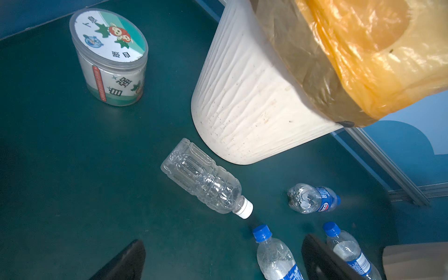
Operator: Does the white cap appear on the left or right relative to the tool tip? Use a full sentence.
Robot: The white cap is positioned to the gripper's right.
Operator: How far into the scene is the white cap, counting from the camera? I need it in mm. Use a full sentence.
Robot: From the lens, the white cap is about 257 mm away.
